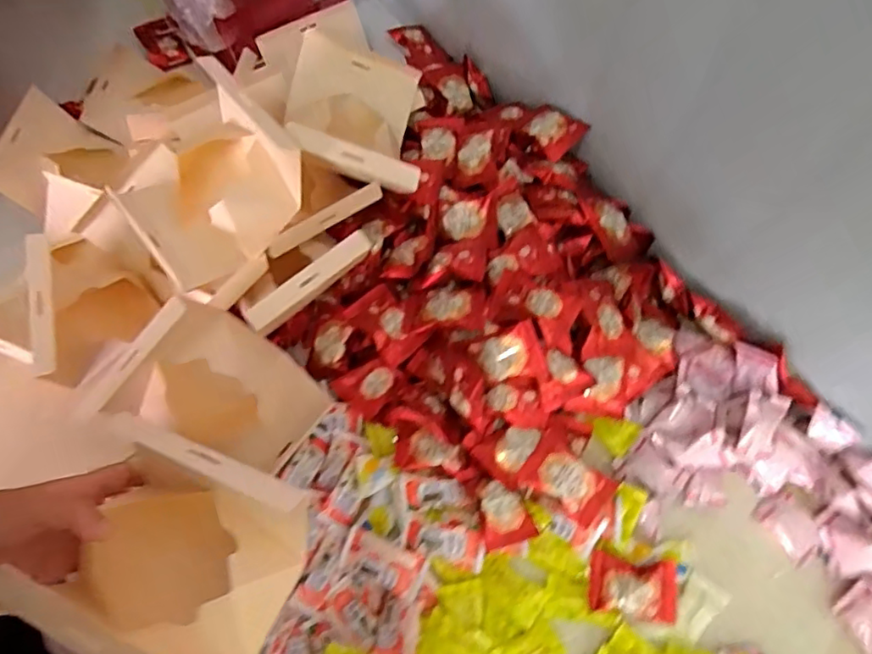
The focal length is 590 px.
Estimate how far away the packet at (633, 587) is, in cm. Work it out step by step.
Edges: (588, 587), (679, 587)
True span ≈ 7.8 cm
Span in pixels = 679 − 588 = 91 px
Distance = focal length × true span / span in pixels = 590 × 7.8 / 91 = 50.6 cm
